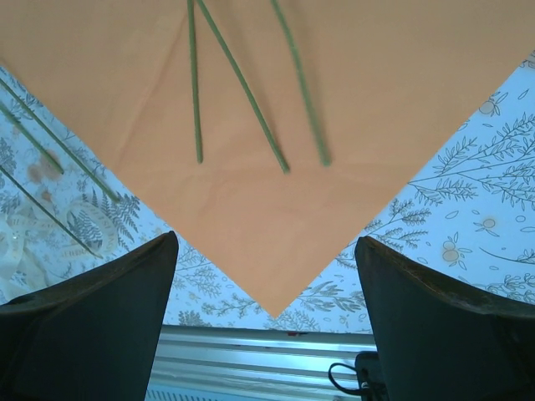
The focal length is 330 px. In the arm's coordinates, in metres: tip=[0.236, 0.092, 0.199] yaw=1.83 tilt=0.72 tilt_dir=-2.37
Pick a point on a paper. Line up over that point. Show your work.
Paper: pixel (398, 71)
Going straight down, the gripper lands at: (345, 174)
Error right in the picture ≈ 0.040 m
Error up in the picture ≈ 0.092 m
Picture right, in the arm's axes = (cos(yaw), sin(yaw)) = (cos(1.83), sin(1.83)) = (-0.256, 0.967)
Picture up, in the arm's axes = (-sin(yaw), cos(yaw)) = (-0.967, -0.256)
Move = error right · picture right + error up · picture up = 0.040 · (-0.256, 0.967) + 0.092 · (-0.967, -0.256) = (-0.099, 0.015) m
Target = tip + move = (0.236, 0.092) + (-0.099, 0.015) = (0.137, 0.107) m
Distance to move = √((-0.099)² + 0.015²) = 0.100 m
Lined up before the move (within 0.02 m)? 0.100 ≥ 0.02, so no
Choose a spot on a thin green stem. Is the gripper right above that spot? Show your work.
Thin green stem: pixel (272, 141)
Going straight down, the gripper lands at: (345, 174)
Error right in the picture ≈ -0.075 m
Error up in the picture ≈ 0.028 m
Picture right, in the arm's axes = (cos(yaw), sin(yaw)) = (cos(1.83), sin(1.83)) = (-0.256, 0.967)
Picture up, in the arm's axes = (-sin(yaw), cos(yaw)) = (-0.967, -0.256)
Move = error right · picture right + error up · picture up = -0.075 · (-0.256, 0.967) + 0.028 · (-0.967, -0.256) = (-0.008, -0.080) m
Target = tip + move = (0.236, 0.092) + (-0.008, -0.080) = (0.228, 0.012) m
Distance to move = √((-0.008)² + (-0.080)²) = 0.080 m
Lined up (within 0.02 m)? 0.080 ≥ 0.02, so no
